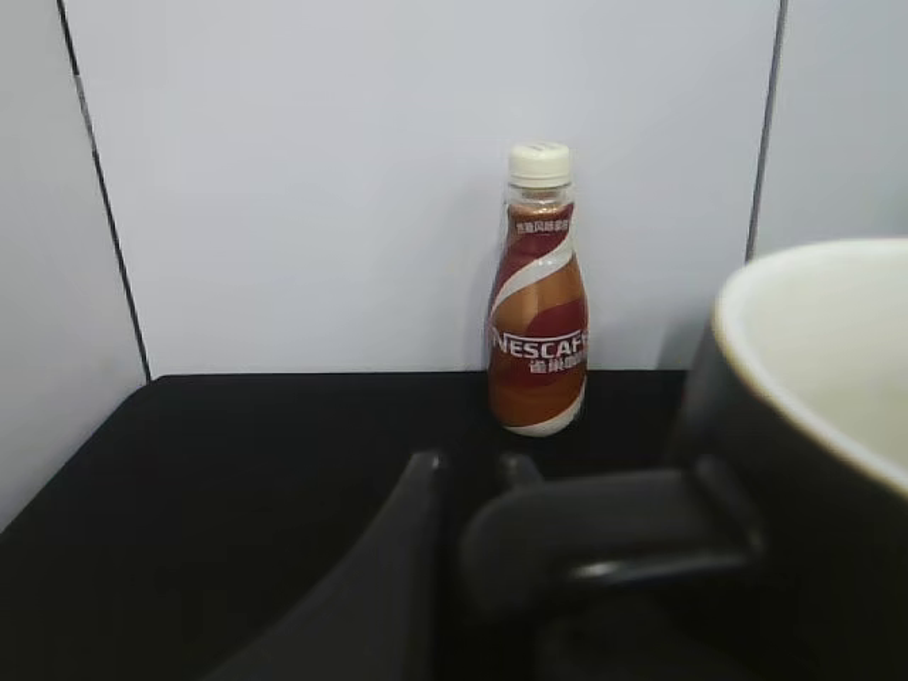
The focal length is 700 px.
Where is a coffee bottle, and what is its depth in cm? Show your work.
Position in the image: (538, 292)
Edges: (538, 145), (538, 436)
Apparent size = 436 - 145 = 291 px
Actual size ≈ 15.8 cm
Distance from the camera = focal length * actual size / apparent size = 700 * 15.8 / 291 = 38.0 cm
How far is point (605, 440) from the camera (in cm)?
38.9
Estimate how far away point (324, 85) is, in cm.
40.0
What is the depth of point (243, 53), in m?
0.394
